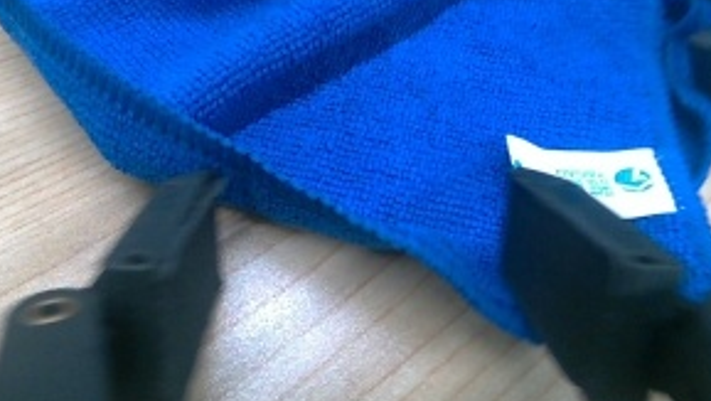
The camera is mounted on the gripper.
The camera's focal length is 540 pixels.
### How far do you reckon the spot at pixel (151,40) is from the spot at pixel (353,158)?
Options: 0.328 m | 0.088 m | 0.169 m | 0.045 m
0.045 m

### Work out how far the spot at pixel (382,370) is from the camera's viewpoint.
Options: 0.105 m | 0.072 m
0.105 m

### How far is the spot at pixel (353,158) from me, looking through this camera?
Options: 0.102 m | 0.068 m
0.102 m

